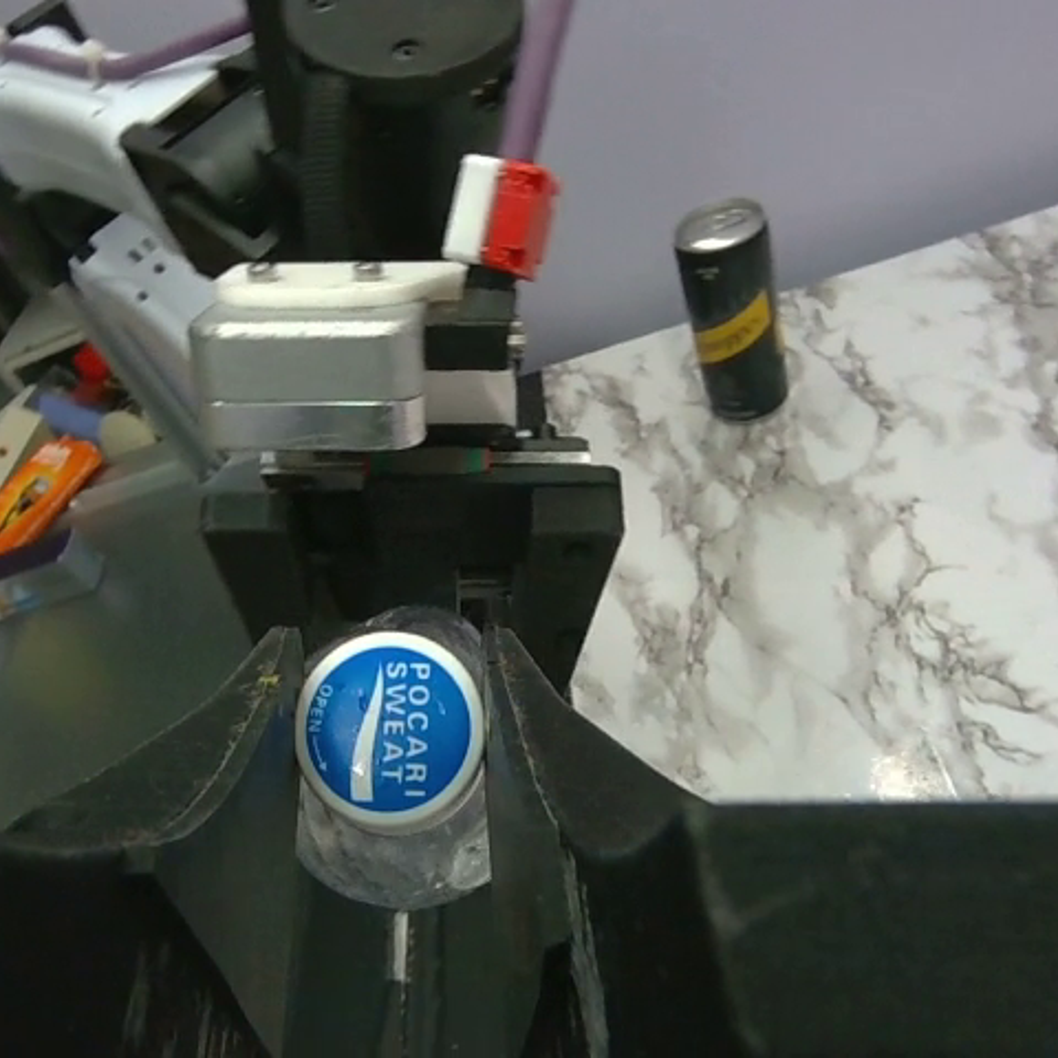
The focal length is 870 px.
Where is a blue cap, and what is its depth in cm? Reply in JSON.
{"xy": [391, 728], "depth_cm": 12.0}
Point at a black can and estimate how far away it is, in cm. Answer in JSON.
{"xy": [719, 241], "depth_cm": 51.1}
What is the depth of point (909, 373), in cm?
57.9
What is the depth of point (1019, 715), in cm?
41.1
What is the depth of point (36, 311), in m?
2.48
